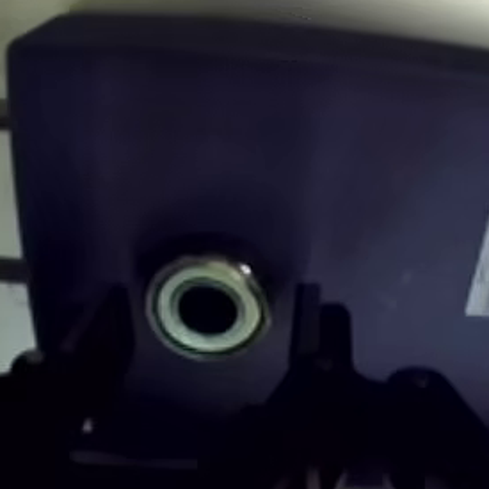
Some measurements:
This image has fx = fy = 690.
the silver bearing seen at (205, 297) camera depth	18 cm
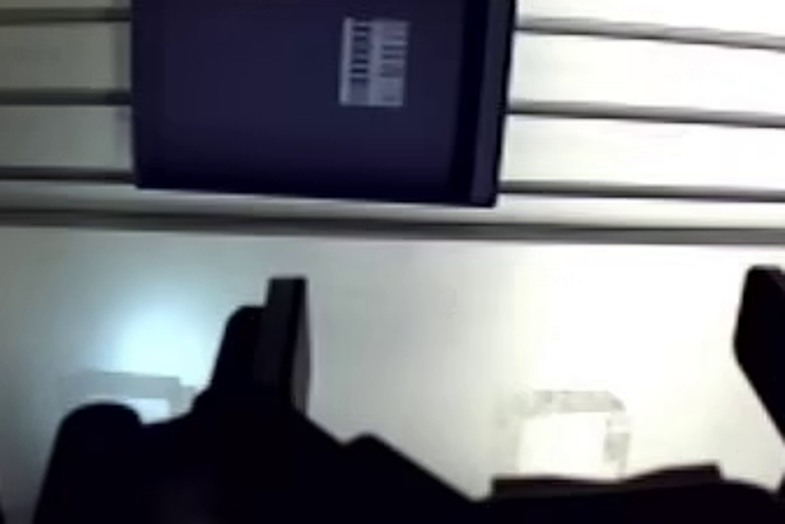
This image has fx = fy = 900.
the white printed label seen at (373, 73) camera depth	51 cm
